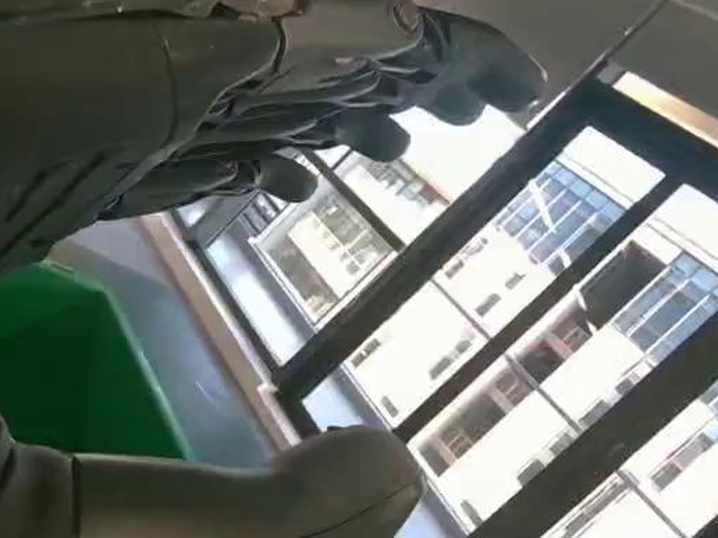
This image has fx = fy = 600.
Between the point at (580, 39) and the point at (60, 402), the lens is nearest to the point at (60, 402).
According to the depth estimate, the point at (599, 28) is 7.7 feet from the camera.
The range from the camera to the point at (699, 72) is 7.2 feet.
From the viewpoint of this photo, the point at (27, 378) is 1.7 feet away.
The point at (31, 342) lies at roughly 1.8 feet from the camera.
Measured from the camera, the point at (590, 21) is 7.8 feet away.
